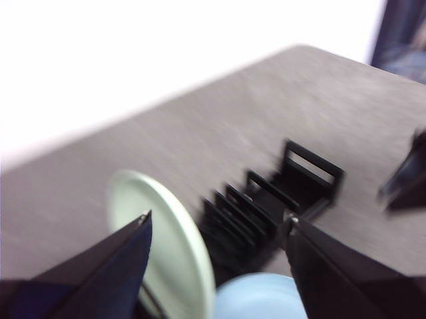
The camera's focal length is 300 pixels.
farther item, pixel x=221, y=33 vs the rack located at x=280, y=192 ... Pixel x=221, y=33
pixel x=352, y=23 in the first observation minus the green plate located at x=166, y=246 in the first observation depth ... 90 cm
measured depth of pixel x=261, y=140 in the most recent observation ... 70 cm
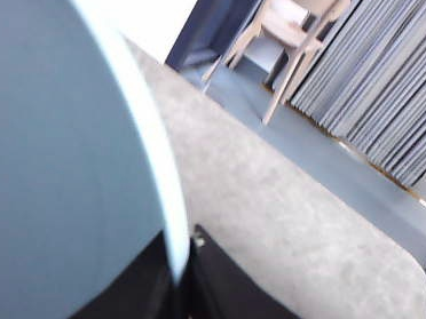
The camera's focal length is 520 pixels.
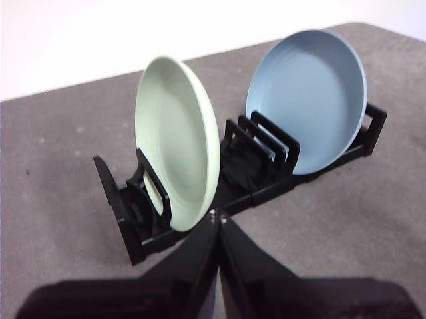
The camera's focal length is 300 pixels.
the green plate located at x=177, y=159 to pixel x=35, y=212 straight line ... 22 cm
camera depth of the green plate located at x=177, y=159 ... 38 cm
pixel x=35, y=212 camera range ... 42 cm
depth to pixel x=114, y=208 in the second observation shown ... 14 cm
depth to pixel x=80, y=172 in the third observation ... 48 cm
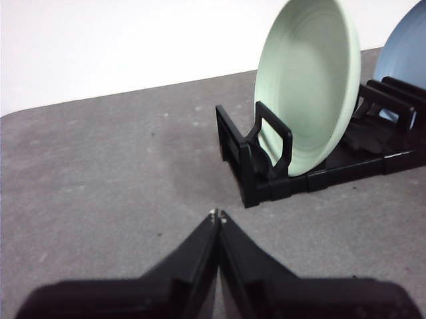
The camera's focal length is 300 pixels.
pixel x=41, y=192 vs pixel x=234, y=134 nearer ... Pixel x=234, y=134
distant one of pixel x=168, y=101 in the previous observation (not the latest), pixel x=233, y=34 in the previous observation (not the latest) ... Pixel x=233, y=34 in the previous observation (not the latest)
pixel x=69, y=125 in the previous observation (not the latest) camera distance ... 58 cm
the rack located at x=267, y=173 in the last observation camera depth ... 34 cm
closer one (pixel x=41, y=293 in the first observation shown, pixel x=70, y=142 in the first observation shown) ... Pixel x=41, y=293 in the first observation shown
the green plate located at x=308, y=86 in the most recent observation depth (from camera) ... 35 cm
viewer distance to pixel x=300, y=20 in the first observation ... 106 cm
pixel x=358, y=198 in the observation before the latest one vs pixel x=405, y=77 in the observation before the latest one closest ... Pixel x=358, y=198 in the observation before the latest one
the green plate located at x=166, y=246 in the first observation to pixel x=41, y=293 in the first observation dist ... 33 cm
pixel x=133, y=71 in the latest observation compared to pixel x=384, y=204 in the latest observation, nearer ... Pixel x=384, y=204 in the latest observation
